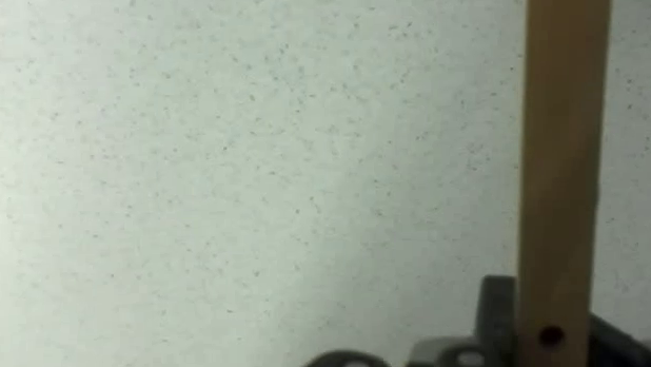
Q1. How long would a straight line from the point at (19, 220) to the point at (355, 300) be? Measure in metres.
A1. 0.194 m

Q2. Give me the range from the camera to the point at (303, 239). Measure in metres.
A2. 0.429 m

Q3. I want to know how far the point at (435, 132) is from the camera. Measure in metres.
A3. 0.372 m

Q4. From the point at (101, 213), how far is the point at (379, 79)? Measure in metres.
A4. 0.171 m

